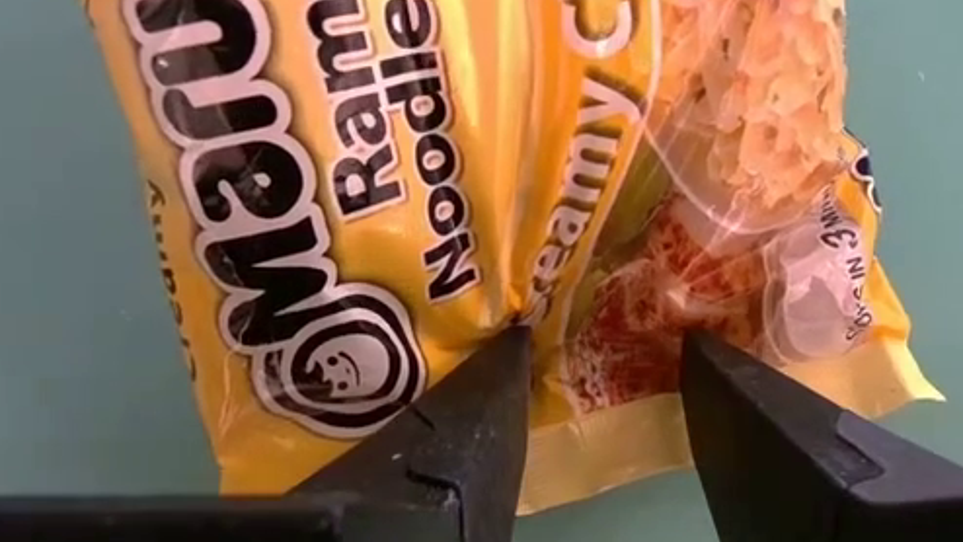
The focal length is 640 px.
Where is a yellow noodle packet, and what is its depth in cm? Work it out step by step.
Location: (505, 141)
Edge pixels: (156, 240), (843, 97)
Span in the image = sqrt((843 - 156)^2 + (240 - 97)^2) = 702 px
Physical span: about 9.4 cm
Depth = focal length * physical span / span in the image = 640 * 9.4 / 702 = 8.6 cm
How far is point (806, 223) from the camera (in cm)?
9.6
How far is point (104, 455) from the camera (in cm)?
12.6
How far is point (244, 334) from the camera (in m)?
0.08
